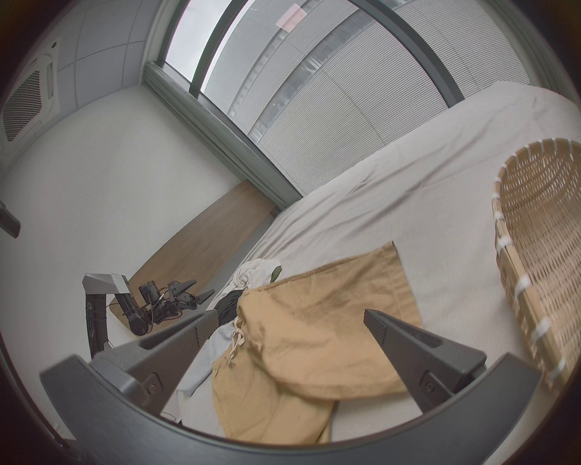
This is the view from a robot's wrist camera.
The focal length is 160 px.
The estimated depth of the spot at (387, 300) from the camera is 8 inches.
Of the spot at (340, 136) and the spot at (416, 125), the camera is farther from the spot at (340, 136).
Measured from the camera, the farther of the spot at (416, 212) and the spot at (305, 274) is the spot at (305, 274).
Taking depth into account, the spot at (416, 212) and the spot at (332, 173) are 39 inches apart.
